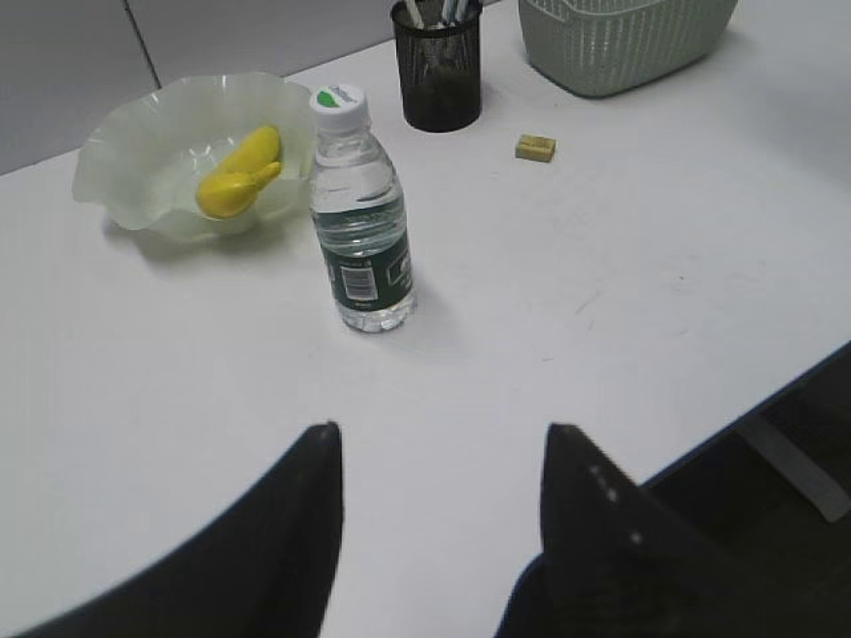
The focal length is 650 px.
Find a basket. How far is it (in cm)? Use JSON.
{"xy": [599, 47], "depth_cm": 59.7}
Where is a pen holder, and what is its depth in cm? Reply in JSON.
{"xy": [439, 56], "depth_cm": 57.6}
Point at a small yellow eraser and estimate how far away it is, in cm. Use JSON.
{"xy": [539, 149], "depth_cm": 58.1}
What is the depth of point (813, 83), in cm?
63.3
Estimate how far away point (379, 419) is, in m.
0.42
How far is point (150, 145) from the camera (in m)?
0.60
